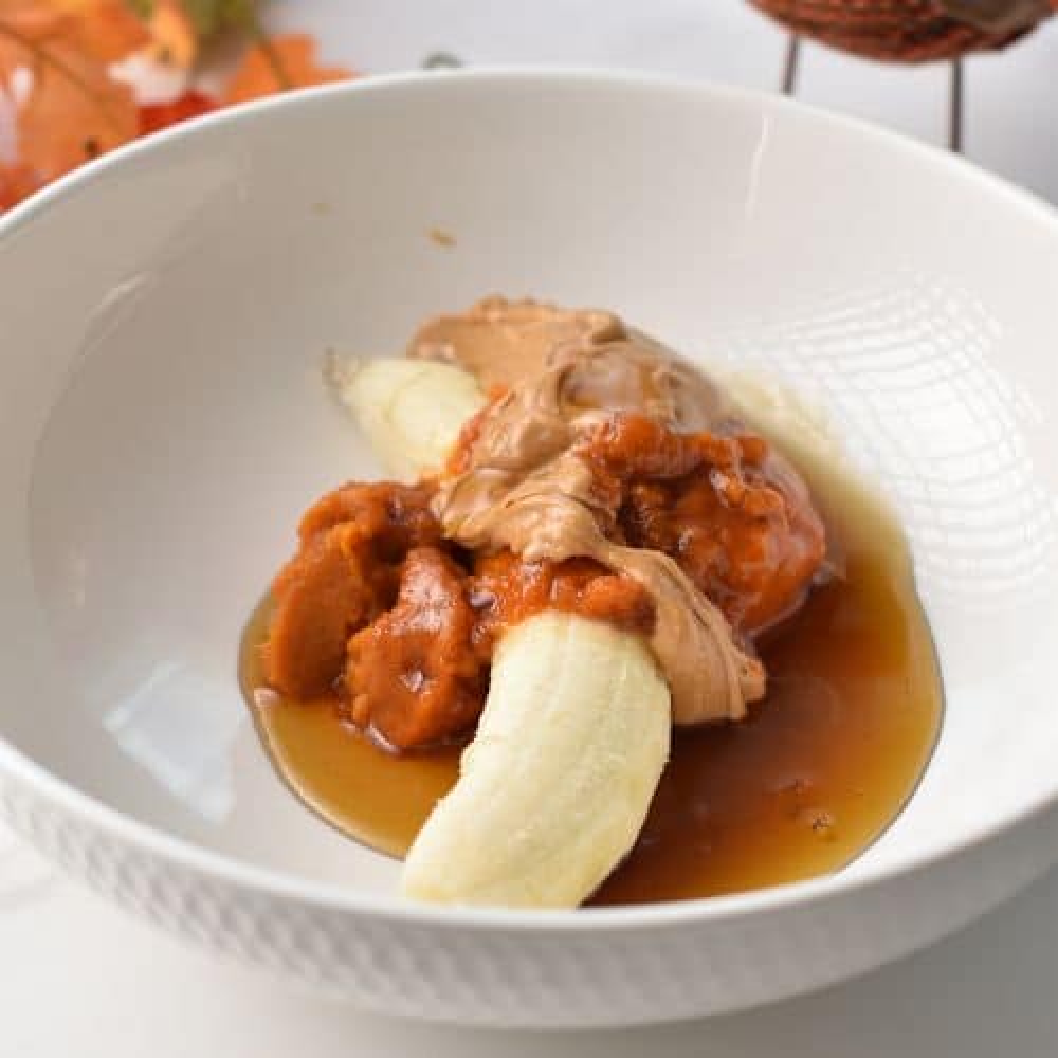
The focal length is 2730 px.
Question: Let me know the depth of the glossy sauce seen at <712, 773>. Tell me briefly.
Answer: Approximately 52.1 centimeters.

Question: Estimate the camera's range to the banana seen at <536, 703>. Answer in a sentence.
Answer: I'd estimate 49.5 centimeters.

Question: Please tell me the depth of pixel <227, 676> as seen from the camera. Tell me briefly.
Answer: Somewhere near 54.7 centimeters.

